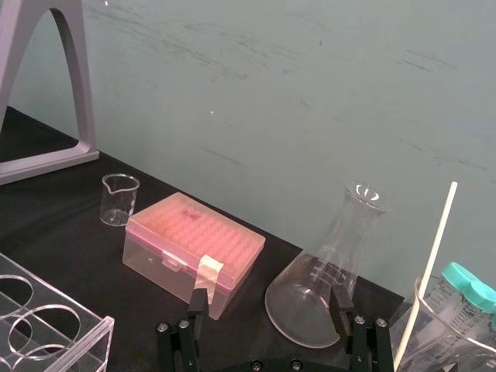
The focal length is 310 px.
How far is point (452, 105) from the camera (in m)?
0.534
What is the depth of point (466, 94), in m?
0.522
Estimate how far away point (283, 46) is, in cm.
59.4
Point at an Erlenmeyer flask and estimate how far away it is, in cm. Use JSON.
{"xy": [297, 296], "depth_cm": 27.9}
